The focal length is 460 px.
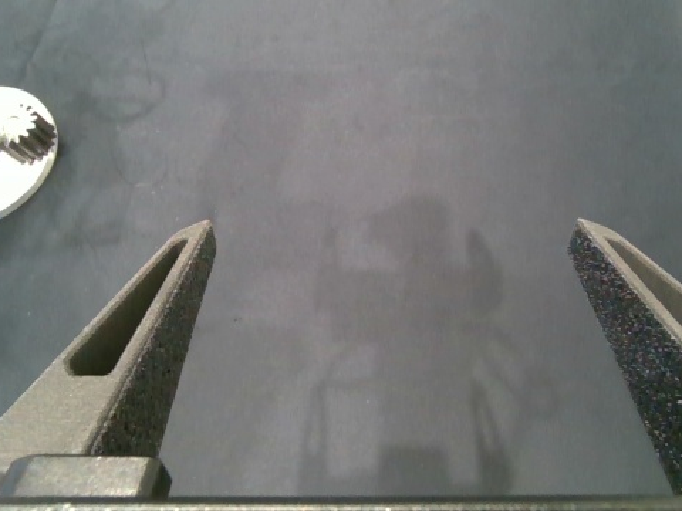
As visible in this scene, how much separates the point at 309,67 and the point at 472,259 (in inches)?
8.76

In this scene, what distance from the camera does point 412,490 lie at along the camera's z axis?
28.5 cm

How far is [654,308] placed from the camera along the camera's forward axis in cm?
8.9

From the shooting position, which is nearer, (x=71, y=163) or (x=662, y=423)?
(x=662, y=423)

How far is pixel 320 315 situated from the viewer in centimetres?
33.0

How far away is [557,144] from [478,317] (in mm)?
157

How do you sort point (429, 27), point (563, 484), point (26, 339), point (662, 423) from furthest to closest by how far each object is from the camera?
1. point (429, 27)
2. point (26, 339)
3. point (563, 484)
4. point (662, 423)

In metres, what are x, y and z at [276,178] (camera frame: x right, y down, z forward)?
(-0.052, -0.062, 0.372)

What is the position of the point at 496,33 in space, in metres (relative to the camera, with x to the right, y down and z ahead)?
(0.137, -0.196, 0.403)

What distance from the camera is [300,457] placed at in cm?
29.8

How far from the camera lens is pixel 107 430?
7.0 centimetres

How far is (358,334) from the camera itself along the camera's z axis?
0.323 metres

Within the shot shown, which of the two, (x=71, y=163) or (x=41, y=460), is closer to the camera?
(x=41, y=460)

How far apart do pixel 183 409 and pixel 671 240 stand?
363mm

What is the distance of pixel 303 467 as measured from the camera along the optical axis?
0.296 metres

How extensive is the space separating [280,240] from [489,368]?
17.6 centimetres

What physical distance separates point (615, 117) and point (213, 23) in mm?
366

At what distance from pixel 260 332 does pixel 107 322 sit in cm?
24.5

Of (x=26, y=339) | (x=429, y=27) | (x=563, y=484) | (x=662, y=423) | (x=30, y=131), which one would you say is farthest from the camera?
(x=429, y=27)

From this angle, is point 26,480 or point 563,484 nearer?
point 26,480

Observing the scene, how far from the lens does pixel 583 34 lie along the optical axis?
0.394 m

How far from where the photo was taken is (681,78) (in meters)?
0.370

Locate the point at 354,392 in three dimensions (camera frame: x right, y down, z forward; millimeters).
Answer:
(9, 92, 309)
